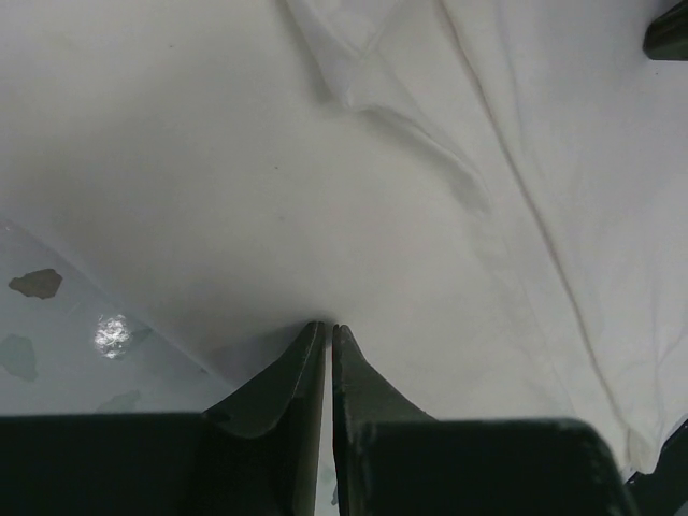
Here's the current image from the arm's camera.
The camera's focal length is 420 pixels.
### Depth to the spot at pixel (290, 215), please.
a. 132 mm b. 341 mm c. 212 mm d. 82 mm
a

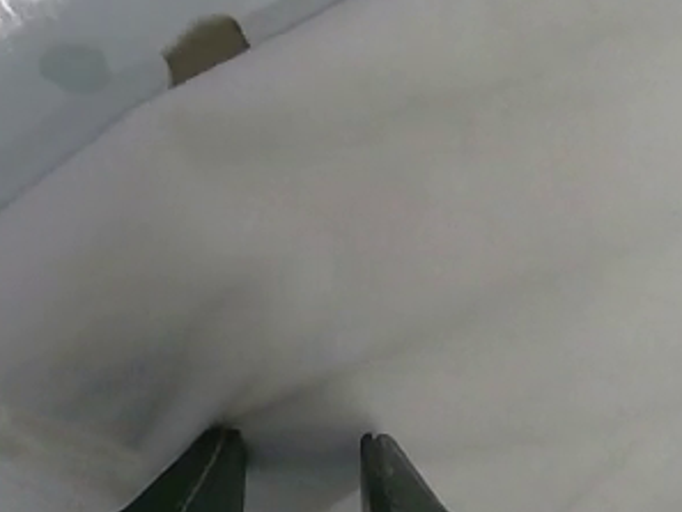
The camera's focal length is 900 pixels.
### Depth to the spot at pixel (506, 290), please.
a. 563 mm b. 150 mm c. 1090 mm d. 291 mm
b

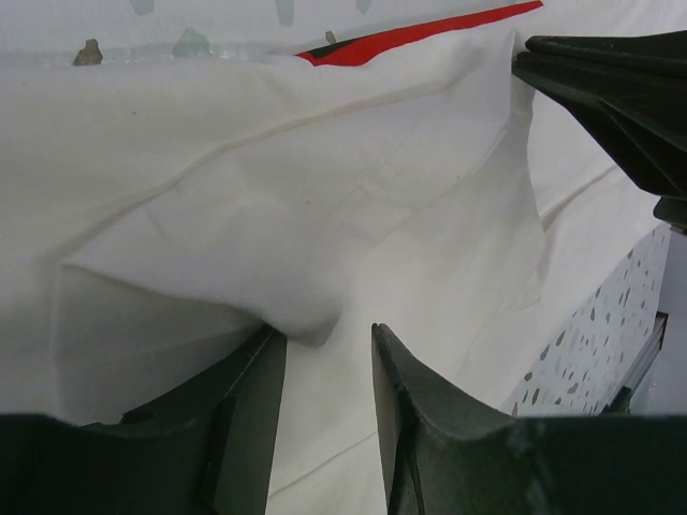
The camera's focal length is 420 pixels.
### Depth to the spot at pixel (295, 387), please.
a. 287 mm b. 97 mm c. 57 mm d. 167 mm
d

